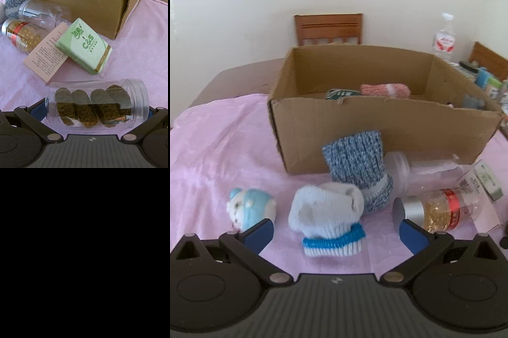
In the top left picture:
Q: the green tissue pack near (84, 46), width
Give it in cm. Return JSON.
A: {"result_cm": 6.1}
Q: How much distance lies between the pink leaflet near (48, 57) and the green tissue pack near (84, 46), point to point in cm? Return JSON.
A: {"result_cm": 4.3}
Q: what is distance of the green tissue pack near (84, 46) to the camera
Give it in cm. Return JSON.
A: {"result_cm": 14.5}
